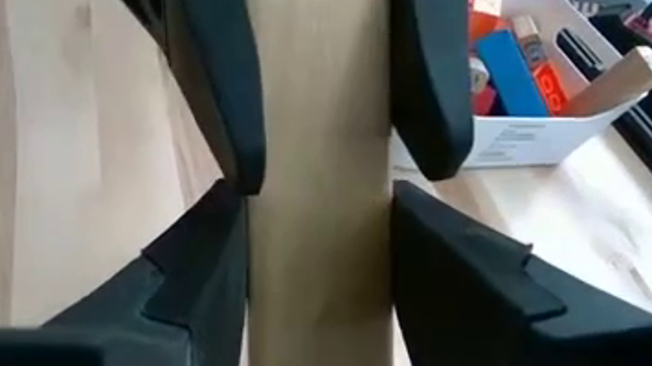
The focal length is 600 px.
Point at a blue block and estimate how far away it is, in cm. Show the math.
Pixel: (498, 50)
Edges: (490, 36), (530, 117)
Size in the image = sqrt((530 - 490)^2 + (117 - 36)^2) = 90 px
Physical size: about 6.2 cm
Depth = focal length * physical size / size in the image = 600 * 6.2 / 90 = 41.3 cm
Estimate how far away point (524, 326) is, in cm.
5.8
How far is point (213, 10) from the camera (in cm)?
8.9
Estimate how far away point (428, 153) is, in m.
0.088
